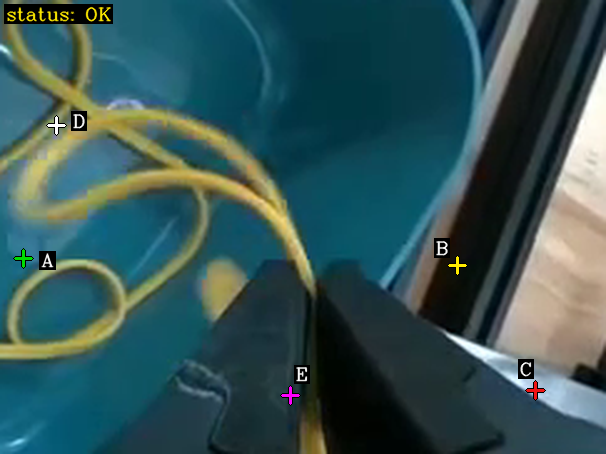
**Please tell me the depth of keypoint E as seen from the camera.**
71 millimeters

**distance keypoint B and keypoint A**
152 millimeters

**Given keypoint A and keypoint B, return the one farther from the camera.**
keypoint B

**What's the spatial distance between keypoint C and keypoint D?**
196 millimeters

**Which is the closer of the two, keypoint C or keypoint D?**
keypoint D

